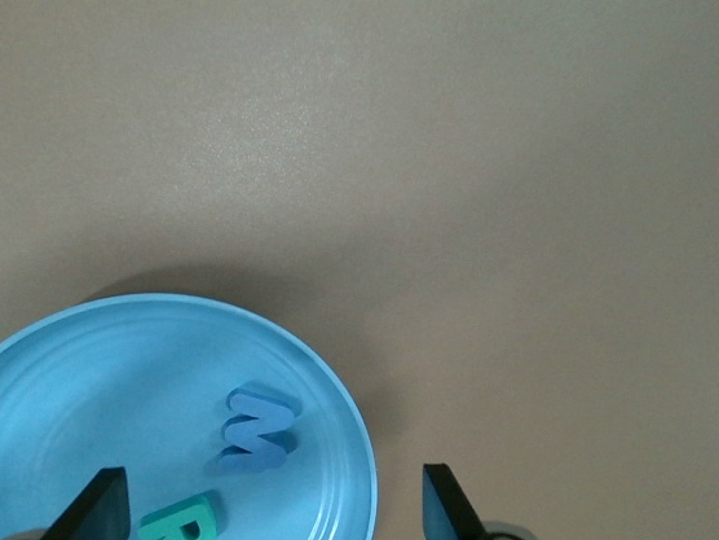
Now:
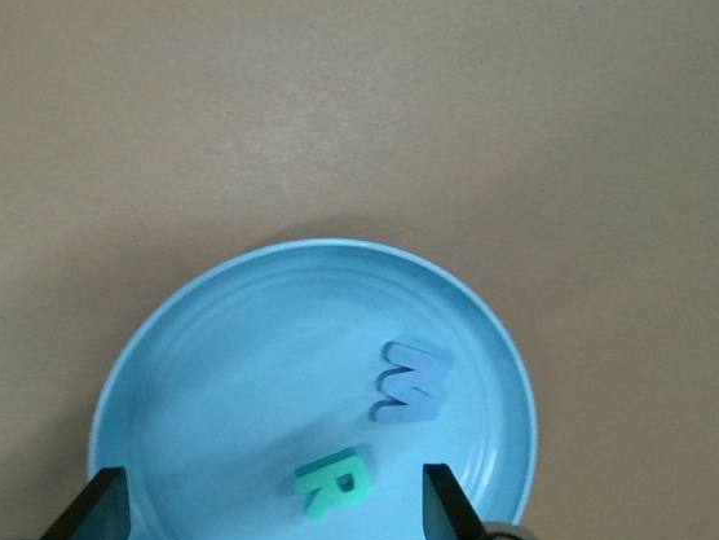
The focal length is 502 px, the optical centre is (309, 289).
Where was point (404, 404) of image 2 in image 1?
[248, 452]
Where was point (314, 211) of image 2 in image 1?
[158, 260]
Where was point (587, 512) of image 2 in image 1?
out of view
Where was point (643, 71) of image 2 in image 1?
[488, 128]
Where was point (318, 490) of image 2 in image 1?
[163, 538]
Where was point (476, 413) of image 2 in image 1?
[325, 460]
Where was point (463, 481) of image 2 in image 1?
[314, 527]
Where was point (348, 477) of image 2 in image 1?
[194, 525]
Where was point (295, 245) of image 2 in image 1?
[121, 298]
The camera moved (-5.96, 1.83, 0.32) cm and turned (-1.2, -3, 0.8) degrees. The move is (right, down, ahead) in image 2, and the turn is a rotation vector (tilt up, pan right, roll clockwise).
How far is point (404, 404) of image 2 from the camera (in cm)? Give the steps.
Same point in image 1: (248, 452)
Lens distortion: small
Without the rotation = (248, 452) rotated by (1.2, 3, -0.8) degrees = (277, 440)
Shift in x = 277 − 404 = -127 px
Pixels from centre = 277 − 309 = -32 px
Depth = (focal length × move right − pixels from centre × move ahead) / shift = (502 × (-5.96) − (-32) × 0.32) / (-127) = (-2991.92 − (-10.24)) / (-127) = -2981.68 / (-127) = 23.5 cm
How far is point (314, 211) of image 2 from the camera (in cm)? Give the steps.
Same point in image 1: (158, 260)
Lens distortion: small
Without the rotation = (158, 260) rotated by (1.2, 3, -0.8) degrees = (186, 252)
Shift in x = 186 − 314 = -128 px
Pixels from centre = 186 − 309 = -123 px
Depth = (focal length × move right − pixels from centre × move ahead) / shift = (502 × (-5.96) − (-123) × 0.32) / (-128) = (-2991.92 − (-39.36)) / (-128) = -2952.56 / (-128) = 23.1 cm
